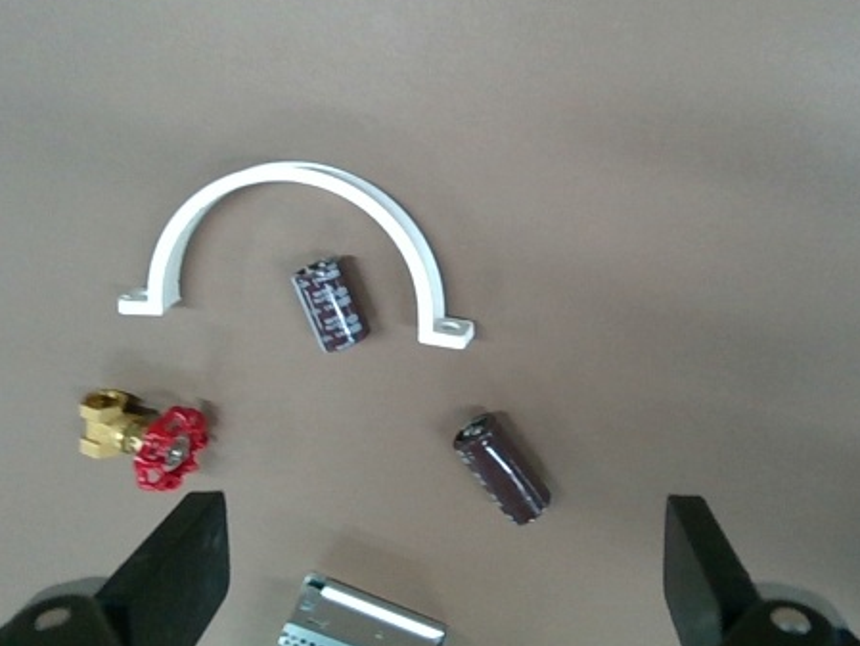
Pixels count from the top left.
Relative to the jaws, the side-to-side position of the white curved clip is 2.0 cm to the left.
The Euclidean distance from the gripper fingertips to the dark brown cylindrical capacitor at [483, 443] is 26.5 cm.
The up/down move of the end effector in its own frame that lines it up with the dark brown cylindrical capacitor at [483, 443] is 6.8 cm down.
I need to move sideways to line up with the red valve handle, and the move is 17.4 cm to the left.
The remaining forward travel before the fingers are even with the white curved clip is 24.2 cm.
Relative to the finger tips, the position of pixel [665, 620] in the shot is lower.
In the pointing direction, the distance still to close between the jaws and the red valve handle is 25.6 cm.
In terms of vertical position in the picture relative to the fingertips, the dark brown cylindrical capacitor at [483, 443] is further up.
